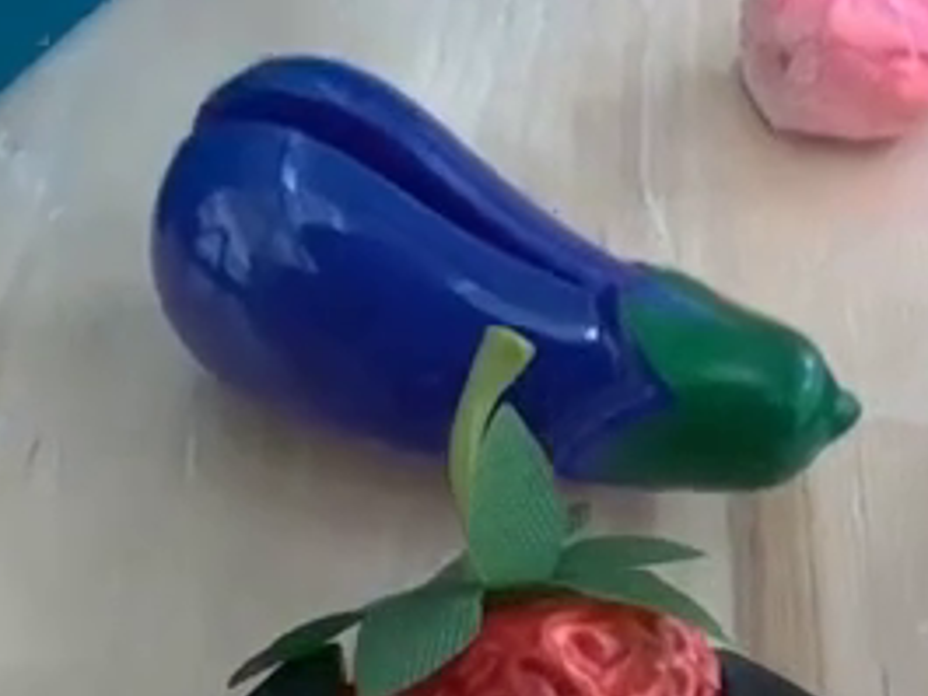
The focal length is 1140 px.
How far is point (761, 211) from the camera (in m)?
0.154
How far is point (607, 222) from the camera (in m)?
0.152
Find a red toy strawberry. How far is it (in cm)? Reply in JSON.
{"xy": [537, 669], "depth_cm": 9.2}
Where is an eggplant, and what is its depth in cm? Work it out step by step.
Location: (351, 246)
Opposite edges: (176, 154), (727, 488)
Apparent size = √((727 - 176)² + (488 - 154)²) = 644 px
Actual size ≈ 6.5 cm
Distance = focal length · actual size / apparent size = 1140 · 6.5 / 644 = 11.5 cm
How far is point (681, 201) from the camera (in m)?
0.154
